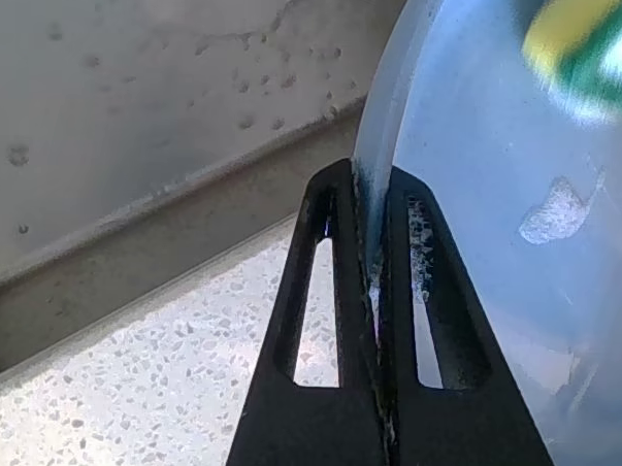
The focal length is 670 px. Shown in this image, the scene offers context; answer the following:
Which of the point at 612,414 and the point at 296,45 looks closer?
the point at 612,414

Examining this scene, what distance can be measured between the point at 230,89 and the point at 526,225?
348mm

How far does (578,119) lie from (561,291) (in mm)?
54

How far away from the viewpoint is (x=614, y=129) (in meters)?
0.209

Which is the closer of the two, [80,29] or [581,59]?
[581,59]

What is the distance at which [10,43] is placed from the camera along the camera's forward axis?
1.456 ft

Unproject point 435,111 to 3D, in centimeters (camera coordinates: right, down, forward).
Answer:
(3.1, -3.1, 17.0)

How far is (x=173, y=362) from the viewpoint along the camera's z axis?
0.929 ft

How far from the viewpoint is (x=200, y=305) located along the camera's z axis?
288mm

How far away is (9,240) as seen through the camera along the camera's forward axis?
0.447m

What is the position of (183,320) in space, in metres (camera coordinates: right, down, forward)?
(-0.054, 0.037, 0.285)

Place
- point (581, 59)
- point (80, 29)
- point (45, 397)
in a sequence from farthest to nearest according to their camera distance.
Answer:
point (80, 29)
point (45, 397)
point (581, 59)

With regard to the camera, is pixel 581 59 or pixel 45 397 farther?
pixel 45 397

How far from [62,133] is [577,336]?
366 mm

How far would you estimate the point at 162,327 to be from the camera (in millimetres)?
281

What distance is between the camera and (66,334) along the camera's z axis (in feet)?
0.881

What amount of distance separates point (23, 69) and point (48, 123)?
0.129 feet

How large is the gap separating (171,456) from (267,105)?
1.007 feet

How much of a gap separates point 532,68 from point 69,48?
365 millimetres

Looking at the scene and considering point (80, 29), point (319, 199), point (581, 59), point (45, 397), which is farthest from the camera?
point (80, 29)

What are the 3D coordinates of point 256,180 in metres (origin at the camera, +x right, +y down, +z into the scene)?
(-0.040, -0.038, 0.484)

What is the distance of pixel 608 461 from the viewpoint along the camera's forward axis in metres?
0.220

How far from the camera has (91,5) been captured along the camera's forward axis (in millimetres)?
466
